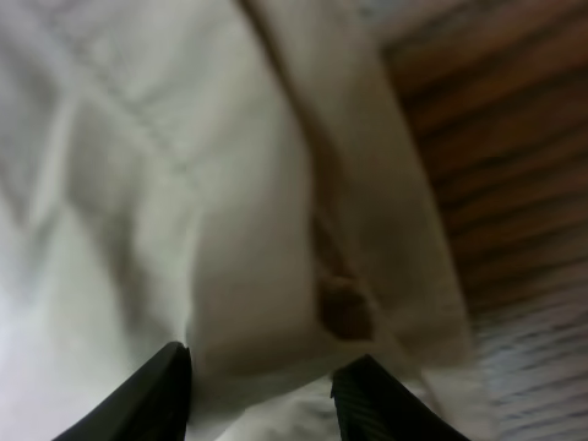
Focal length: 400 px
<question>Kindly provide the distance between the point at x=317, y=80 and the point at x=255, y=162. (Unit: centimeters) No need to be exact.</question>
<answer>2 cm</answer>
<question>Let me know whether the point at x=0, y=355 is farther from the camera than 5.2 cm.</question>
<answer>yes</answer>
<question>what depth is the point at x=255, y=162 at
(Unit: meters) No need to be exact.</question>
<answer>0.08 m</answer>
